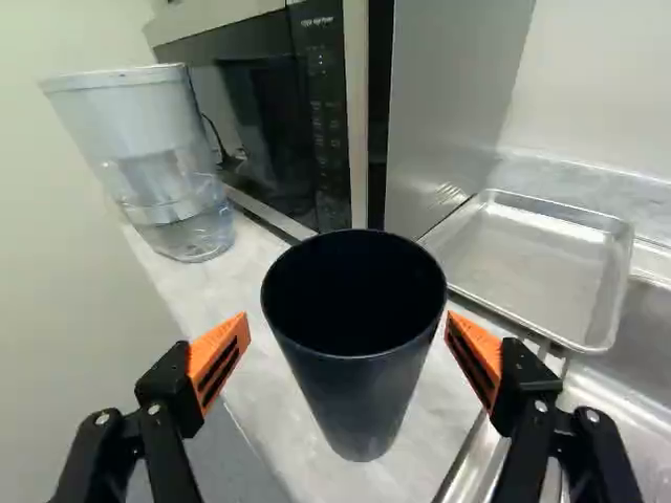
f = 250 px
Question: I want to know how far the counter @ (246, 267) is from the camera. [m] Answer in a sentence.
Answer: That's 0.383 m.

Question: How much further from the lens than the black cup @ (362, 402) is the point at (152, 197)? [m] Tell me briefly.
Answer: Just about 0.225 m.

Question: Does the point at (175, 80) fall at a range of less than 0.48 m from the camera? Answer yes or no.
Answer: yes

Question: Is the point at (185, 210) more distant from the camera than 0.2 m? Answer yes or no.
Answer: yes

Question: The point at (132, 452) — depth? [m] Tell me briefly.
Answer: Depth: 0.103 m.

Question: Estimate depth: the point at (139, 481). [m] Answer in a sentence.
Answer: It's 0.761 m away.

